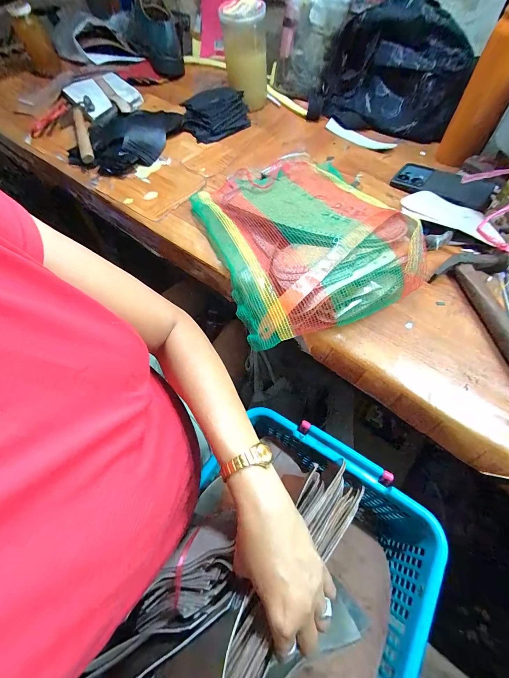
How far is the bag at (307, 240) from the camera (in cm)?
44.0
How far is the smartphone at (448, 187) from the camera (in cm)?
51.2
